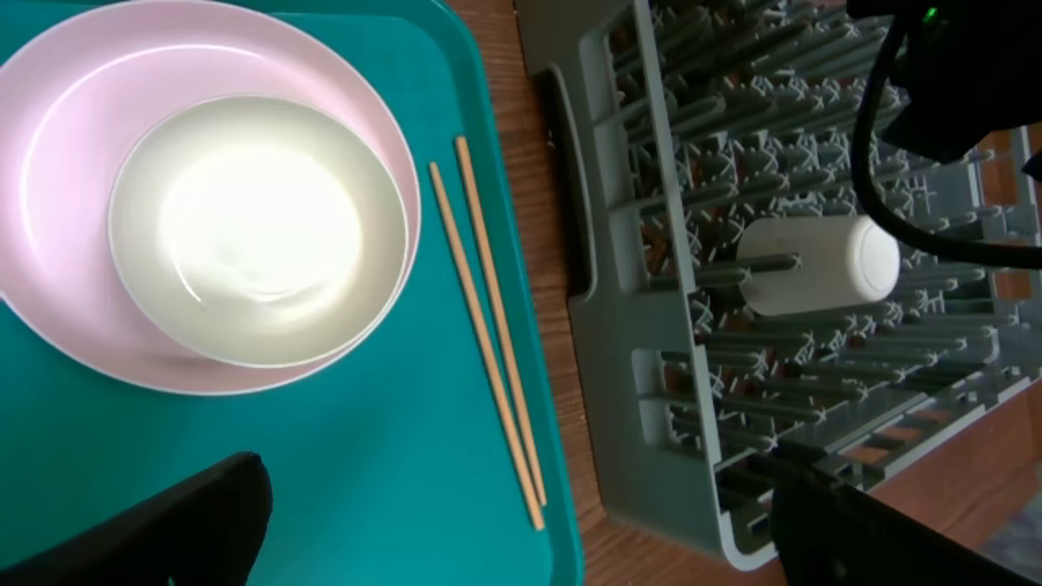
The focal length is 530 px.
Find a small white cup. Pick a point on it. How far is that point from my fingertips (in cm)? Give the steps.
Where the fingertips would meet: at (517, 481), depth ≈ 9.5 cm
Small white cup: at (823, 266), depth ≈ 34.5 cm
Ahead = object depth − fingertip depth = 34.5 − 9.5 = 25.0 cm
Right of the fingertips ≈ 19.8 cm
Down from the fingertips ≈ -5.2 cm
Total distance = √(ahead² + right² + down²) = √(25.0² + 19.8² + (-5.2)²) = 32.3 cm
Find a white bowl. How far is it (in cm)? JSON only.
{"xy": [259, 228], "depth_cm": 26.6}
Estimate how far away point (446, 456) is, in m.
0.314
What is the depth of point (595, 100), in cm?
31.2
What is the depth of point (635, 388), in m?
0.324
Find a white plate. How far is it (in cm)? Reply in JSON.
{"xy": [65, 194], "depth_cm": 22.8}
